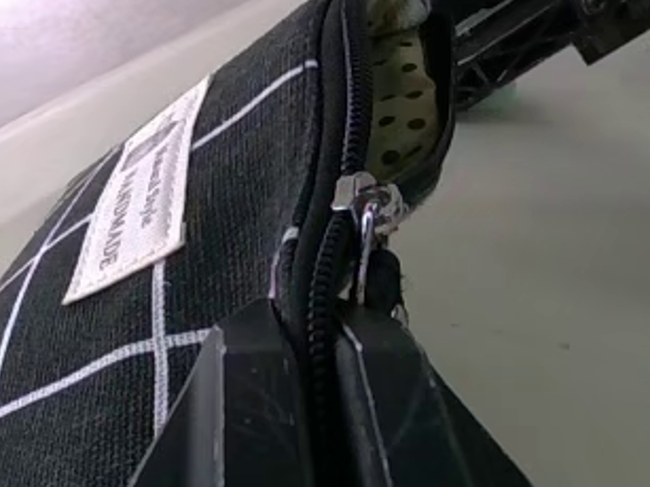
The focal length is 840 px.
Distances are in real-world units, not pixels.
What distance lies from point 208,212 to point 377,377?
0.063m

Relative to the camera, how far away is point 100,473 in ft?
0.329

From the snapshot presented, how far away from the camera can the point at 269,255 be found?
109 millimetres

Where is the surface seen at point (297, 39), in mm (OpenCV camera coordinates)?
(-5, -35, 147)

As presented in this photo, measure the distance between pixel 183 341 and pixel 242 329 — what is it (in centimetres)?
3.0

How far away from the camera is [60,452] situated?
0.352 feet

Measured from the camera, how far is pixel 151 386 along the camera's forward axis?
4.25 inches

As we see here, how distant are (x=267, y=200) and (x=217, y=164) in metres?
0.023

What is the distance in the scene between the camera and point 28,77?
1.058 feet

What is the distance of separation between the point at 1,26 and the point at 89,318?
294mm

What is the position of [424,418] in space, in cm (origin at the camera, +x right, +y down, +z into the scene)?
(0.8, 1.5, 7.0)

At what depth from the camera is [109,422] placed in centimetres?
10.7

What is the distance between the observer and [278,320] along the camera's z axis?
0.295 ft

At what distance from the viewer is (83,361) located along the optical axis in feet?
0.394

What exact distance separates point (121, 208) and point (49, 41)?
24.0 centimetres

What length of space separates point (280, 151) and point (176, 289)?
1.02 inches

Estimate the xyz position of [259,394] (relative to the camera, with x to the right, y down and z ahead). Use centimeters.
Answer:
(-0.6, 1.3, 6.9)

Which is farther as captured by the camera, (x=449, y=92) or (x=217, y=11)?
(x=217, y=11)

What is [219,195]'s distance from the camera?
0.132m
